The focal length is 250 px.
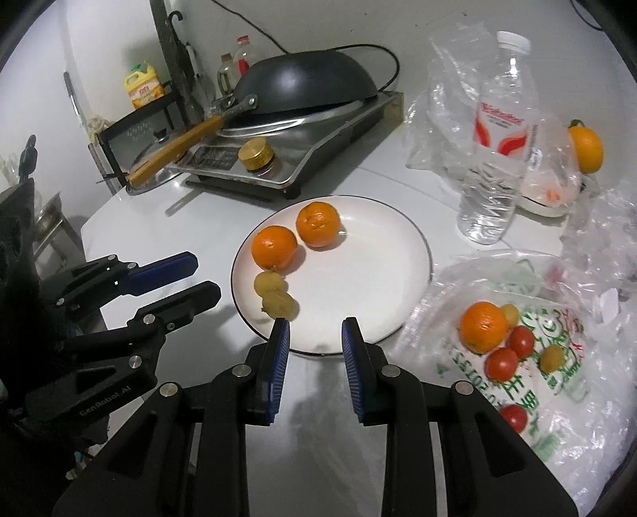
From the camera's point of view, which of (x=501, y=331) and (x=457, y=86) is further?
(x=457, y=86)

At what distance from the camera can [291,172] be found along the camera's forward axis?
248 millimetres

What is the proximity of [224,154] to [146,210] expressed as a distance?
0.808ft

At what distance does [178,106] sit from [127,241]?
74.8cm

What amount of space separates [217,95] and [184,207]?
702 mm

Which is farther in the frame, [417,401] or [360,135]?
[360,135]

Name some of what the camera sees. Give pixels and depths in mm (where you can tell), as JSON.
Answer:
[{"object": "orange", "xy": [585, 149]}, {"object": "tangerine", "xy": [483, 327], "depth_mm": 141}, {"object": "printed plastic bag", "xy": [557, 338]}]

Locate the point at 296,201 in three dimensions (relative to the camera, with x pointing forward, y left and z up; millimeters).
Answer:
(328, 25, 80)

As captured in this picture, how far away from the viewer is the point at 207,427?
0.167ft

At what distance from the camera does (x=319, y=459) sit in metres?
0.129

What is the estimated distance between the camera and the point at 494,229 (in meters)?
0.212

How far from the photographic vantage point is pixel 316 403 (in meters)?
0.158

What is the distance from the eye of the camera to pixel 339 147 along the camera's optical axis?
0.365m

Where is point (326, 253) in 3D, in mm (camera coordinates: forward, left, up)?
(245, -12, 6)

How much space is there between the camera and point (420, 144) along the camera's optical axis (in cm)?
31.3

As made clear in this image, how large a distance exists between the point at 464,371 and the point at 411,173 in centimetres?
28.8

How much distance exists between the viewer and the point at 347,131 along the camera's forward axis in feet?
1.106

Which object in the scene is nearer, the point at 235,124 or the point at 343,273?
the point at 343,273
